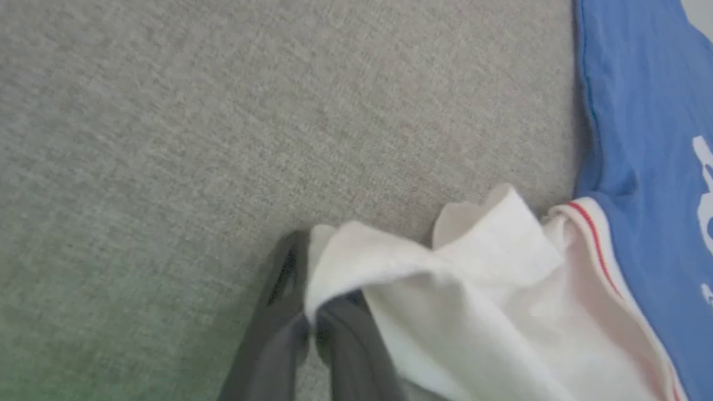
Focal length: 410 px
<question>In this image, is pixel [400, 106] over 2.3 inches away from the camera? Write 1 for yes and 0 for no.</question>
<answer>1</answer>
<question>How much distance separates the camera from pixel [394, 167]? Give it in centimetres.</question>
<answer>11.6 centimetres, roughly.</answer>
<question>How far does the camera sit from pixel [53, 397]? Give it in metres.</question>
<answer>0.067 metres.</answer>
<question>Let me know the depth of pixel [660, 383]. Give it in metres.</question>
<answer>The camera is 0.131 metres from pixel [660, 383].</answer>
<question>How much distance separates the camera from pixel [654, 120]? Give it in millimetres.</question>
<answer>Roughly 198 millimetres.</answer>
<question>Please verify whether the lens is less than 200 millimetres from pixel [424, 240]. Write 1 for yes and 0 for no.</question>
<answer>1</answer>
